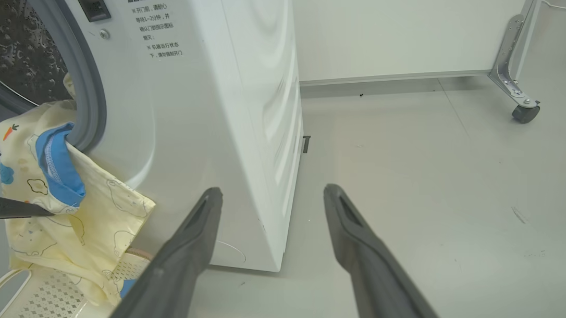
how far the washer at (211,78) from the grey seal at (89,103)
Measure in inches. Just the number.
6.6
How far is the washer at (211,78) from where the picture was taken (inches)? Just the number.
8.4
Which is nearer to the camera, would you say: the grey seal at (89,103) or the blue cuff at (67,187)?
grey seal
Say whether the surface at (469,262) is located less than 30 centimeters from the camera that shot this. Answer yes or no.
No.
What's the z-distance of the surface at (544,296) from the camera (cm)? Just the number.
40.4
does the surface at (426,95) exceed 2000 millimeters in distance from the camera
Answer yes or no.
No.
